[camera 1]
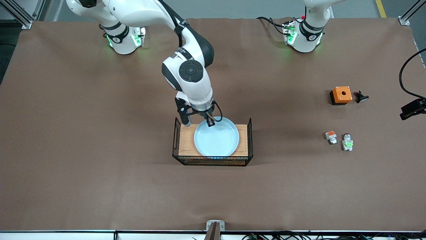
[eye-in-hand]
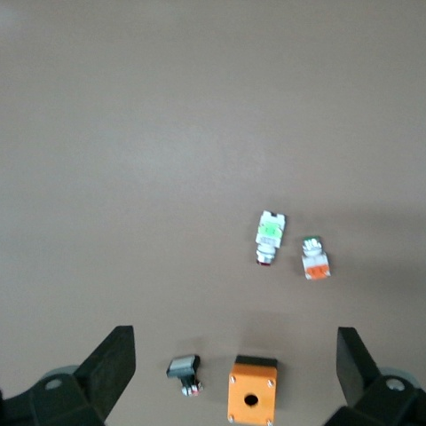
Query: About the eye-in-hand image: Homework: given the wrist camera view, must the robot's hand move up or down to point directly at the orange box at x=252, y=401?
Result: I'd say down.
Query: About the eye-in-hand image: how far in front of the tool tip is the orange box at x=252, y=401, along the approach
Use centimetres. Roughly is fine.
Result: 34 centimetres ahead.
